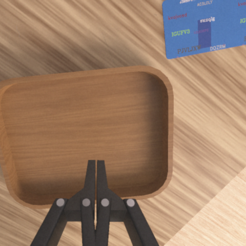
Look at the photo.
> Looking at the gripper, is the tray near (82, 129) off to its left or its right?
left
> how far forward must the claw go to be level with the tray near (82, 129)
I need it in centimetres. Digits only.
7
